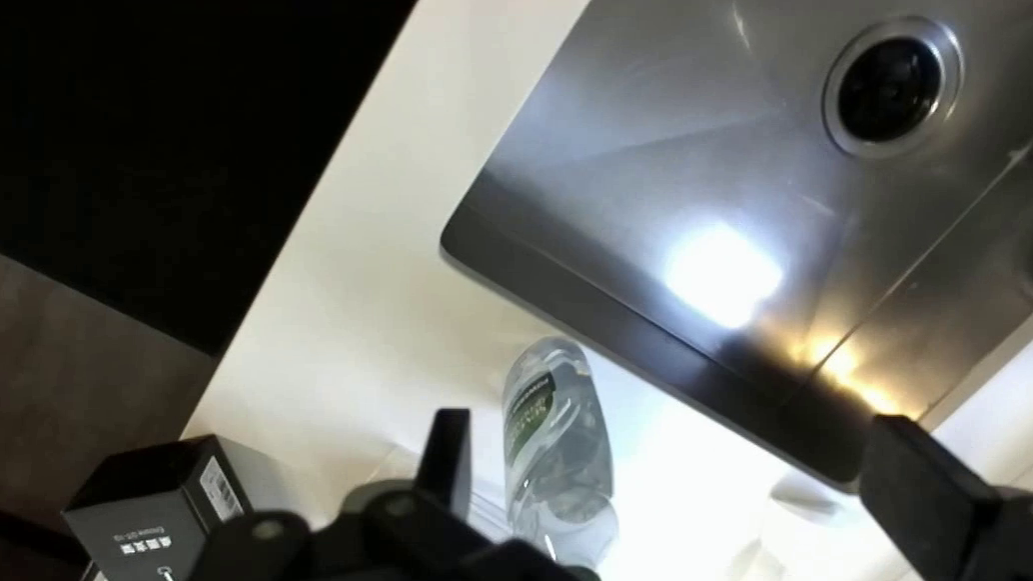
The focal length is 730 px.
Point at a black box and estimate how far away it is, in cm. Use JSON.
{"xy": [149, 541], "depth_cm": 50.6}
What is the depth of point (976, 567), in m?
0.095
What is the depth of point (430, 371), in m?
0.529
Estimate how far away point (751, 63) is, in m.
0.603
